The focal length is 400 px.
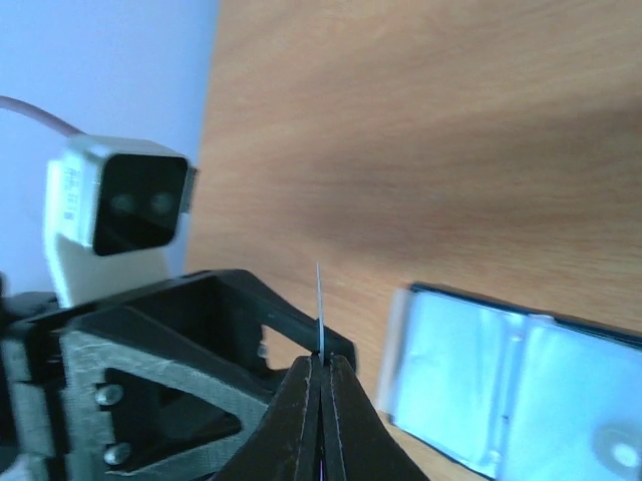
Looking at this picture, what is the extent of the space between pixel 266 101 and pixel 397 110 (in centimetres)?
21.9

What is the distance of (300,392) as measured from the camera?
0.07m

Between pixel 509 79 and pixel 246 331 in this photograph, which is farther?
pixel 509 79

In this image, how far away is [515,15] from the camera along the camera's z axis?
0.814 ft

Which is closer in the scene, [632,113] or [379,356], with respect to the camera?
[632,113]

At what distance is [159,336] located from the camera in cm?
13.2

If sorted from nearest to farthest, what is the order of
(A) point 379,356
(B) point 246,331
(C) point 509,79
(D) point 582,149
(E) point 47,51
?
(B) point 246,331
(D) point 582,149
(C) point 509,79
(A) point 379,356
(E) point 47,51

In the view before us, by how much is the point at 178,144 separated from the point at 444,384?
594 mm

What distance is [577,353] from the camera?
19.4 cm

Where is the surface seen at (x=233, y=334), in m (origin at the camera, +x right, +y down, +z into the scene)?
(-0.040, 0.046, 0.187)

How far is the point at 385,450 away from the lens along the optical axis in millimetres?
54

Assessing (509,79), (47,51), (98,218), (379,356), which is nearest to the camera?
(98,218)

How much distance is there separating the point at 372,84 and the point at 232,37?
0.34 metres

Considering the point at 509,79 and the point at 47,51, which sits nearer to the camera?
the point at 509,79

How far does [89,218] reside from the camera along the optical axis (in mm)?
142

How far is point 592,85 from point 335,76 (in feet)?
0.75

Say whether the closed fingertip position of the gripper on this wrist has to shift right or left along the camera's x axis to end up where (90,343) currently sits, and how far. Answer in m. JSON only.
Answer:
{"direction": "left", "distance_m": 0.073}

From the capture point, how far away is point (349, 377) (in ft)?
0.26

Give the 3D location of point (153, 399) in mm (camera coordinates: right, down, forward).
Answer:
(-59, 59, 142)

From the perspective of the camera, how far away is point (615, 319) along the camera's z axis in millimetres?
193

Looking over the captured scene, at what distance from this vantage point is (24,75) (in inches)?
21.35

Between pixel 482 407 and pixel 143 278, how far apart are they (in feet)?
0.66

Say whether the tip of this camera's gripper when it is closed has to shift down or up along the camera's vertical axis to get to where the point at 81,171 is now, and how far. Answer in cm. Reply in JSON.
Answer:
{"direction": "up", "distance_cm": 5.7}

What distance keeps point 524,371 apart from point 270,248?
28.7 centimetres

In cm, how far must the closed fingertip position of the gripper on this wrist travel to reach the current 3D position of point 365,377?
23.5

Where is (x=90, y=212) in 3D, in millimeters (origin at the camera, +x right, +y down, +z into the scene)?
(-82, -9, 141)

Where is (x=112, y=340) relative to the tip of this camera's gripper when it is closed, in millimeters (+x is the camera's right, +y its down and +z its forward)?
(-66, -1, 29)
